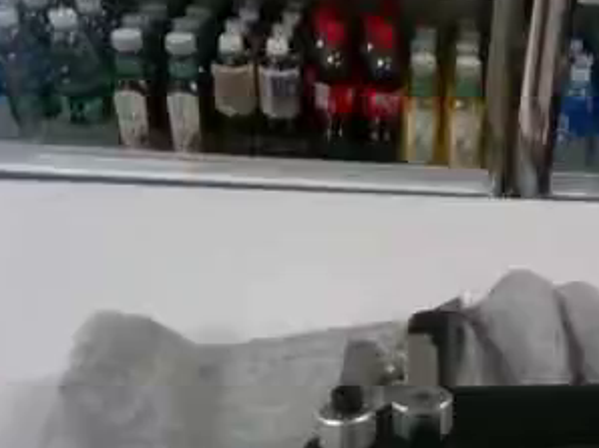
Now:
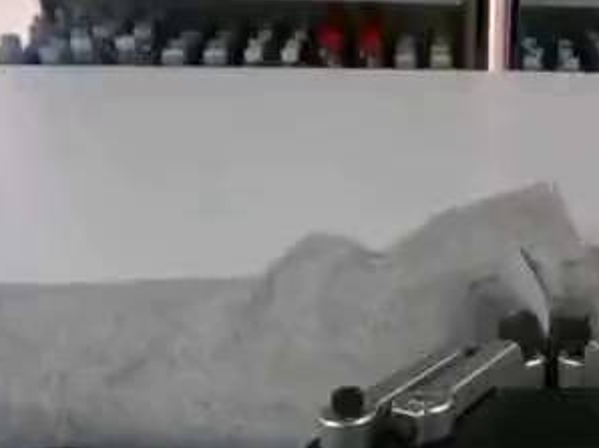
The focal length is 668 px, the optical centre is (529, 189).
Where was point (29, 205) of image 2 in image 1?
out of view
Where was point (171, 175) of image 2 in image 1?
out of view
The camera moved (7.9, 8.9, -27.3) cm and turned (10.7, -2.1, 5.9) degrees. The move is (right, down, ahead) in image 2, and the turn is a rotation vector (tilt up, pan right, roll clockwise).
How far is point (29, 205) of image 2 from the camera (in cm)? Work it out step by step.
Match in image 1: out of view, so can't triangulate
Depth by eye ≈ 32.5 cm
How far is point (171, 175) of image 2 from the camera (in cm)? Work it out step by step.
Match in image 1: out of view, so can't triangulate
Depth by eye ≈ 36.0 cm
